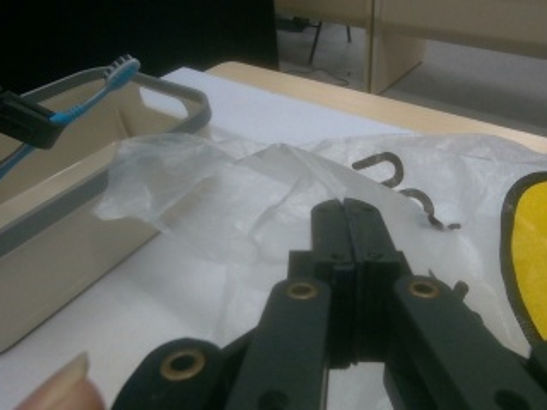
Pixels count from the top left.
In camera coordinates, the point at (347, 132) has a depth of 17.2 inches.
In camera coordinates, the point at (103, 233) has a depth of 11.8 inches.
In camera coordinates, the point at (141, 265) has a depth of 12.7 inches.
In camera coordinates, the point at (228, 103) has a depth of 20.9 inches.
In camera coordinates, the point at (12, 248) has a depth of 9.7 inches.
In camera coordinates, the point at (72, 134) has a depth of 17.4 inches.
